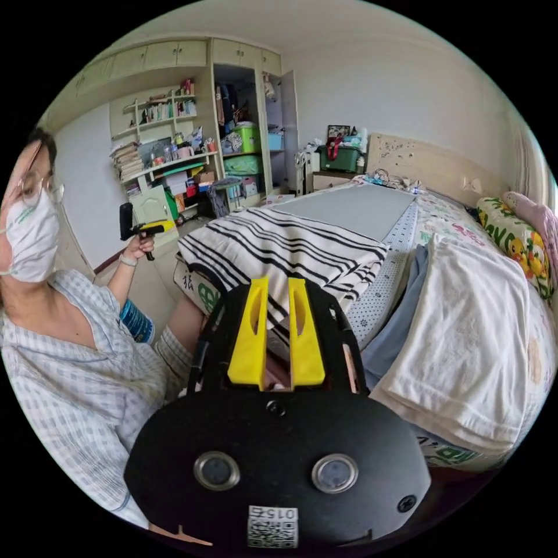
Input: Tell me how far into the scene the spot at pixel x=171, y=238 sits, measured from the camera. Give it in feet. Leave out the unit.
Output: 5.5
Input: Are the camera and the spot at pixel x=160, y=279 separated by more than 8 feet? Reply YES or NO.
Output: NO
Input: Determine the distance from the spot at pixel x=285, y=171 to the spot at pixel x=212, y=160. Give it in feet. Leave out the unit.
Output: 4.3
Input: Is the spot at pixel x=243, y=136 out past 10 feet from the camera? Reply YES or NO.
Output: NO
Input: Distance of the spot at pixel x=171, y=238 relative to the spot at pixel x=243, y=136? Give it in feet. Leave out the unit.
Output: 5.4
